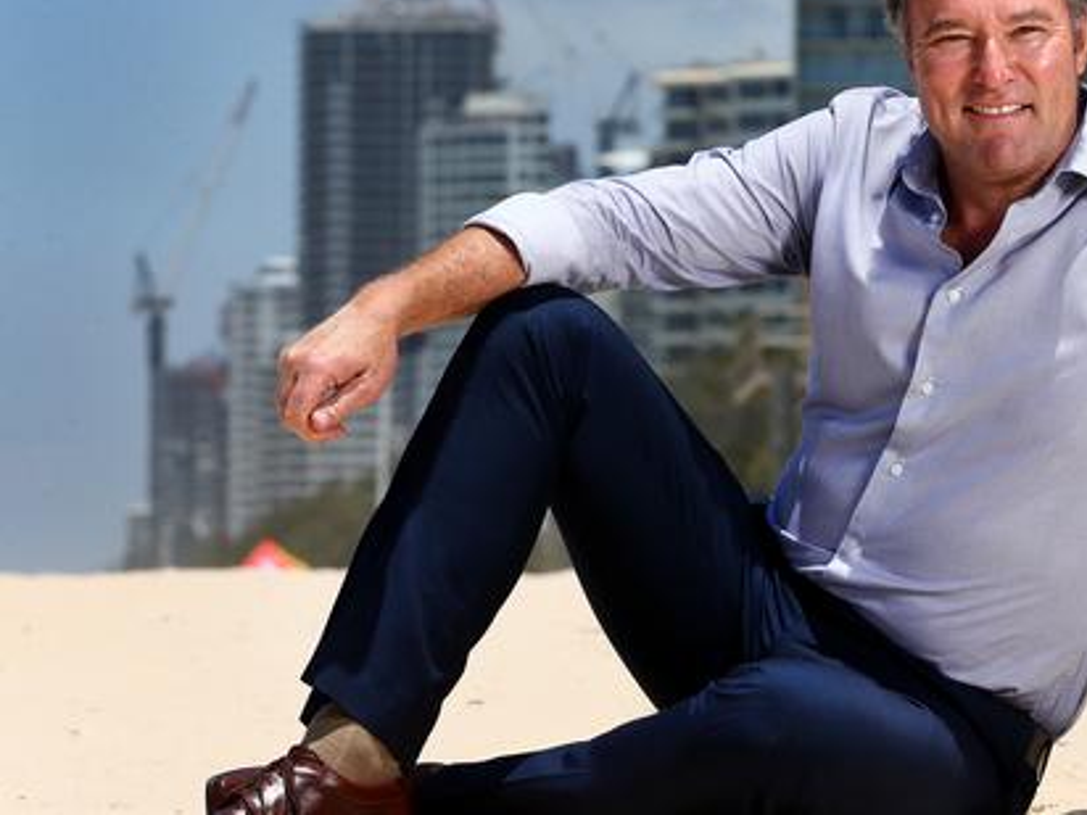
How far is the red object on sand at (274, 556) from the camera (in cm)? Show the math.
Edges: (240, 564), (308, 567)
Physical span ≈ 33.7 cm
Span in the image = sqrt((308 - 240)^2 + (567 - 564)^2) = 68 px
Focal length ≈ 3120 px
Depth = focal length * physical span / span in the image = 3120 * 33.7 / 68 = 1546.2 cm
